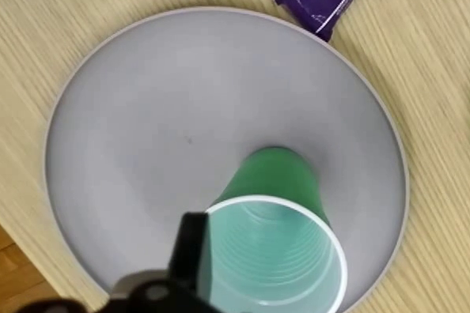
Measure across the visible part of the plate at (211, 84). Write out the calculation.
Real size ≈ 25.8 cm
Edge pixels: (47, 138), (406, 173)
Apparent size = sqrt((406 - 47)^2 + (173 - 138)^2) = 361 px
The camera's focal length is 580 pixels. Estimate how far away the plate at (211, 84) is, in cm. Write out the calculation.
Distance from the camera = focal length * real size / apparent size = 580 * 25.8 / 361 = 41.5 cm
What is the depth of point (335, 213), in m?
0.418
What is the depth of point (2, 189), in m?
0.460
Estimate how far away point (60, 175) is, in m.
0.436
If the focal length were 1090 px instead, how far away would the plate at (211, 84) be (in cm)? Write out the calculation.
Distance from the camera = focal length * real size / apparent size = 1090 * 25.8 / 361 = 77.9 cm
